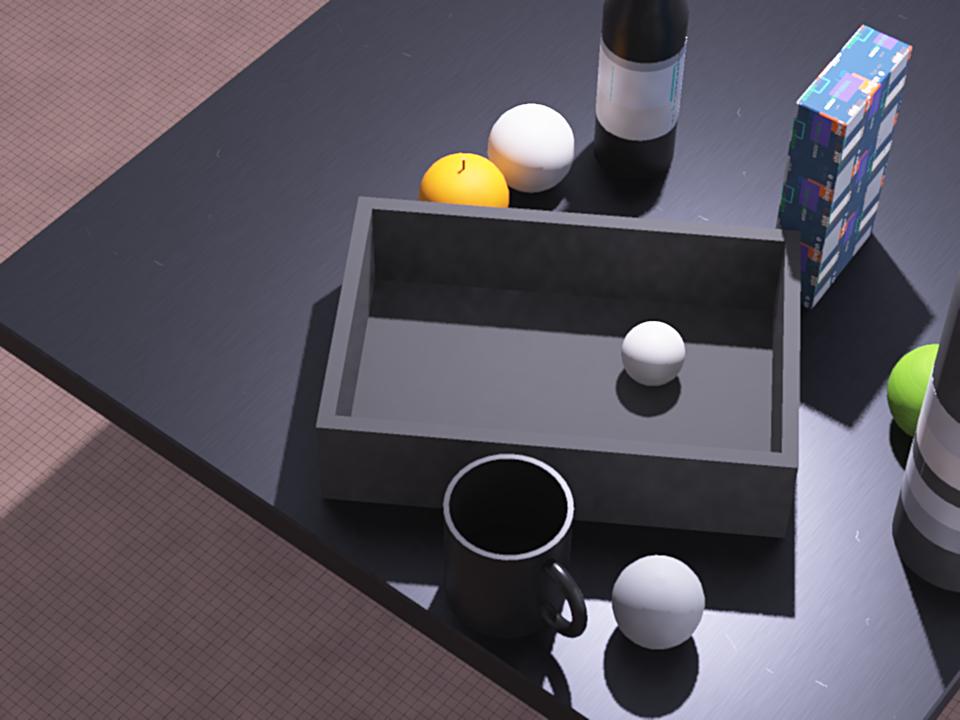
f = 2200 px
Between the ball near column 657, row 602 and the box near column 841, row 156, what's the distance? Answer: 0.32 m
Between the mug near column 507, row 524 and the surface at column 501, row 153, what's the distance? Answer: 0.30 m
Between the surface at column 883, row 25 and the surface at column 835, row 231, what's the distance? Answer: 0.30 m
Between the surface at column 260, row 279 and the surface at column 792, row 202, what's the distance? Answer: 0.37 m
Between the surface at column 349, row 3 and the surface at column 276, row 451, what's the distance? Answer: 0.44 m
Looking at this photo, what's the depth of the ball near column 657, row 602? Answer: 1.32 m
